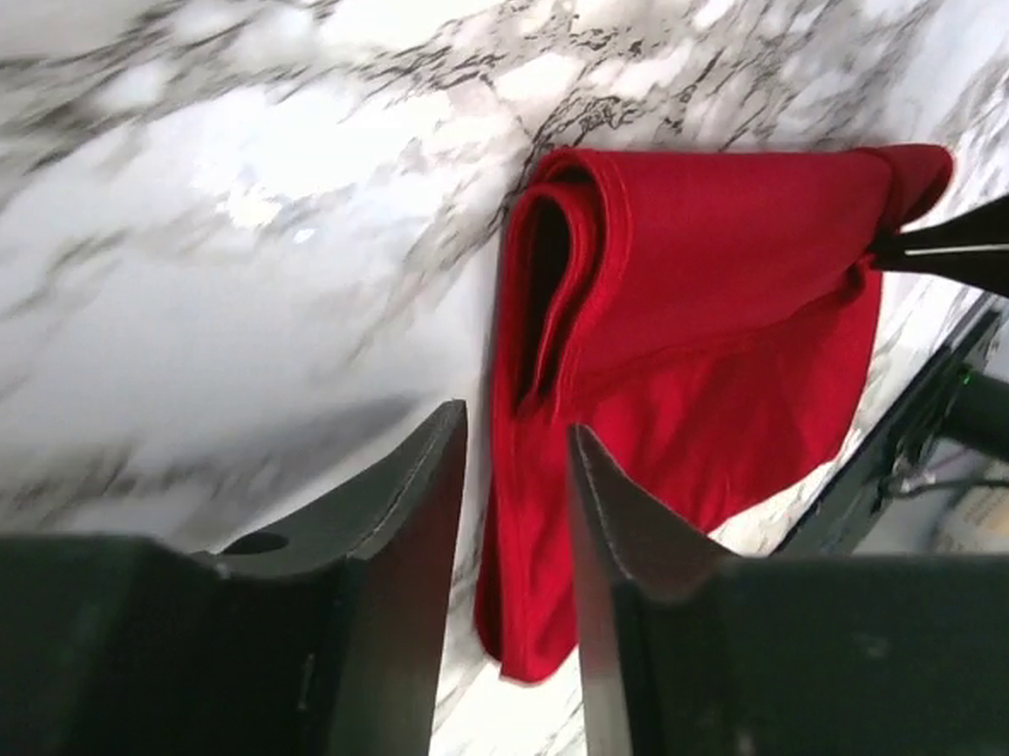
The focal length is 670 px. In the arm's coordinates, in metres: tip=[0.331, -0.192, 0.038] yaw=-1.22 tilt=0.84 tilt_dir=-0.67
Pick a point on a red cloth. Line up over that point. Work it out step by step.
Red cloth: pixel (692, 294)
Where the gripper would land: (452, 400)
Error right in the image ≈ 0.072 m
Error up in the image ≈ 0.013 m
Image right, in the arm's axes = (cos(yaw), sin(yaw)) = (cos(-1.22), sin(-1.22)) = (0.344, -0.939)
Image up, in the arm's axes = (-sin(yaw), cos(yaw)) = (0.939, 0.344)
Move = error right * image right + error up * image up = 0.072 * (0.344, -0.939) + 0.013 * (0.939, 0.344) = (0.037, -0.063) m
Target = tip + move = (0.331, -0.192) + (0.037, -0.063) = (0.368, -0.255) m
Length of the move = sqrt(0.037^2 + (-0.063)^2) = 0.073 m
Lined up already (within 0.02 m)? 0.073 >= 0.02, so no
